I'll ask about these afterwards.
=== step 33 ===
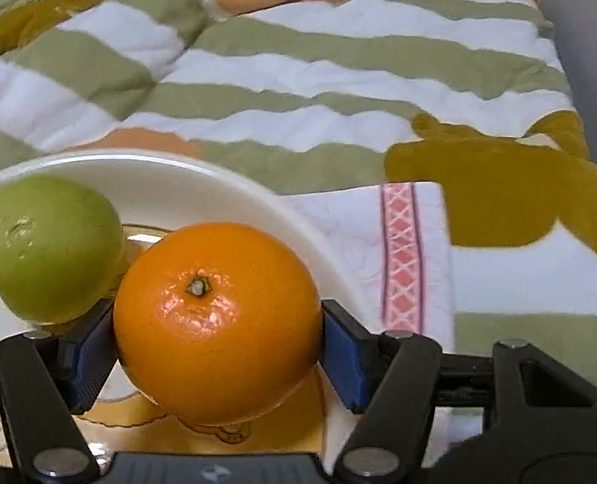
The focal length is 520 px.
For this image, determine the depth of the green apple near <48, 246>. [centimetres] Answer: The camera is 15.8 cm from the green apple near <48, 246>.
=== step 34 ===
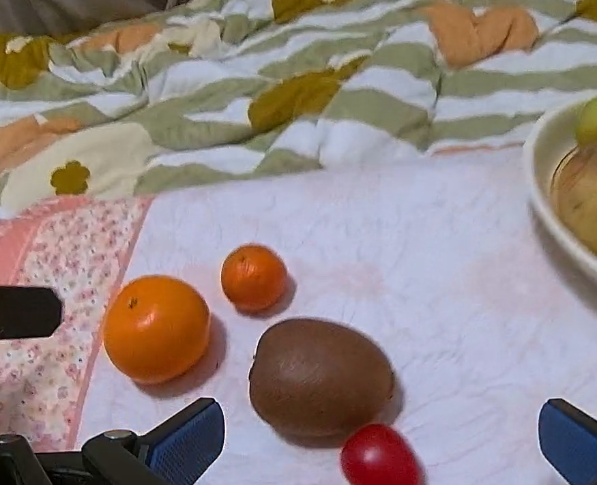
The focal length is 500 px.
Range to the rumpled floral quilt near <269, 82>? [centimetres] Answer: It's about 82.0 cm away.
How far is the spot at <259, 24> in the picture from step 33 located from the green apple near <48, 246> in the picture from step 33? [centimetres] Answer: It comes to 54.6 cm.
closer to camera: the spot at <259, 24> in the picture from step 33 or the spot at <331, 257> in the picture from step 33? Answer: The spot at <331, 257> in the picture from step 33, it seems.
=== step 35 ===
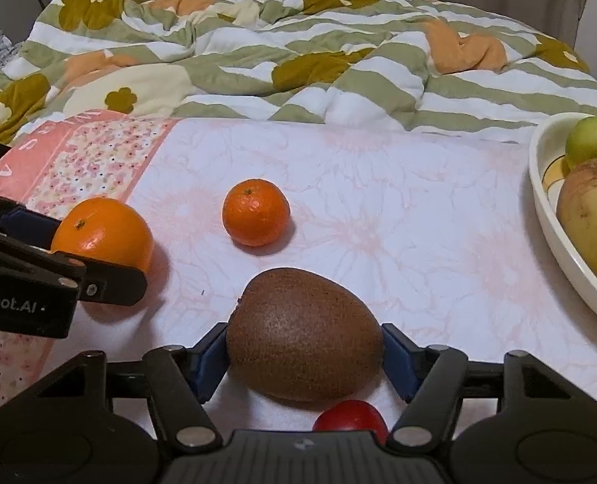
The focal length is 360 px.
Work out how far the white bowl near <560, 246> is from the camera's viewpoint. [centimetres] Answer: The depth is 15.4 cm.
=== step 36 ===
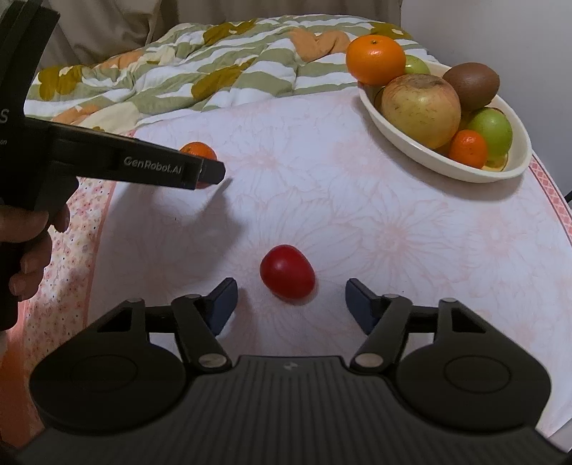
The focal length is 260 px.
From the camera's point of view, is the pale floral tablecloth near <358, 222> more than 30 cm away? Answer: Nope
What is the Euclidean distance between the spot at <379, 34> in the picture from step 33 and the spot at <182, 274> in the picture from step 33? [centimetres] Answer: Roughly 57.5 cm.
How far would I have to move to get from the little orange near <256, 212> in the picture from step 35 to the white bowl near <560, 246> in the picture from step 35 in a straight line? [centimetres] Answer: It's about 15.8 cm.
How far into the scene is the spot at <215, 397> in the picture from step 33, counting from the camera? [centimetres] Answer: Its depth is about 11.4 cm.
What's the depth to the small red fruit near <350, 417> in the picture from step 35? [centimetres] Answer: The camera is 12.3 cm from the small red fruit near <350, 417> in the picture from step 35.
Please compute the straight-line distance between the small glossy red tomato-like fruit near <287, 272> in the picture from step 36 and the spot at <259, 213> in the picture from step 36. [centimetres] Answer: Approximately 6.5 cm.
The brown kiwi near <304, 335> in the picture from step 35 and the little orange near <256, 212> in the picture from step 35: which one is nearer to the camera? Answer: Looks like the brown kiwi.
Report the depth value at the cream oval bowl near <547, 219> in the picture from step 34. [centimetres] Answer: The depth is 23.4 cm.
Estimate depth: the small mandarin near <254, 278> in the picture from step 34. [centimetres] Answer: The depth is 26.5 cm.
